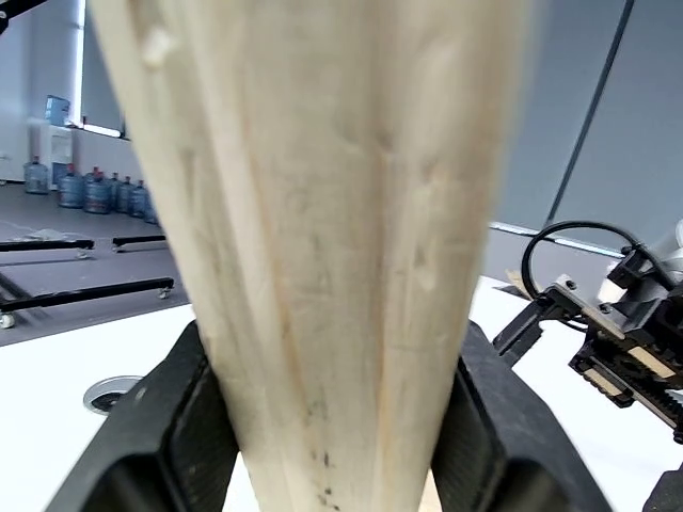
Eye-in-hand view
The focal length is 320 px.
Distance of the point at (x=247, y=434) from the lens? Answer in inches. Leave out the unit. 2.7
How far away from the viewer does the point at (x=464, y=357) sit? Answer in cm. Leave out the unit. 6.3
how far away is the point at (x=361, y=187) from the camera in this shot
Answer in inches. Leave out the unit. 1.7
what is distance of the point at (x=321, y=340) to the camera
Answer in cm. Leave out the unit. 5.4
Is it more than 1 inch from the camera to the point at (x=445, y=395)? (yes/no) yes
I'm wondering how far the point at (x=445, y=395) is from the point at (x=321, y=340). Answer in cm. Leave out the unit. 2.5
